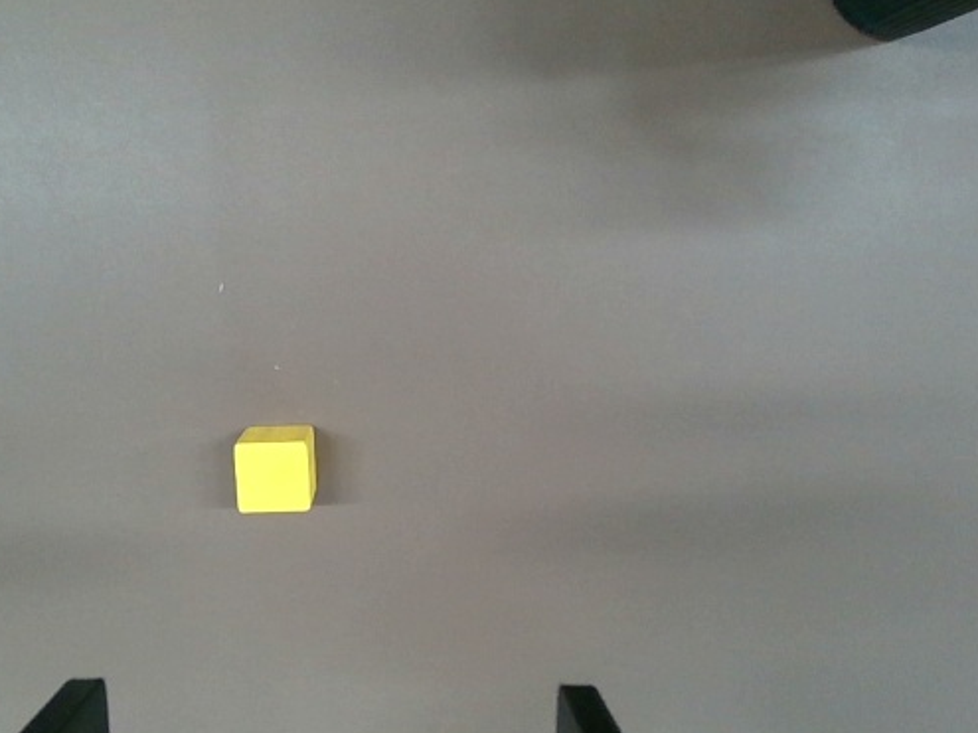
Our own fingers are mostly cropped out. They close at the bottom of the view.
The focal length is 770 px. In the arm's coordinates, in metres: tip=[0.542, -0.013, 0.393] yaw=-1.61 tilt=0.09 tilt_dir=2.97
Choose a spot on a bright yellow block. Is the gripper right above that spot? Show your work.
Bright yellow block: pixel (273, 453)
Going straight down, the gripper lands at: (376, 396)
Offset right in the image ≈ -0.067 m
Offset up in the image ≈ -0.029 m
Image right, in the arm's axes = (cos(yaw), sin(yaw)) = (cos(-1.61), sin(-1.61)) = (-0.039, -0.999)
Image up, in the arm's axes = (-sin(yaw), cos(yaw)) = (0.999, -0.039)
Move = offset right · image right + offset up · image up = -0.067 · (-0.039, -0.999) + (-0.029) · (0.999, -0.039) = (-0.026, 0.068) m
Target = tip + move = (0.542, -0.013) + (-0.026, 0.068) = (0.516, 0.055) m
Distance to move = √((-0.026)² + 0.068²) = 0.073 m
Lined up (within 0.02 m)? 0.073 ≥ 0.02, so no
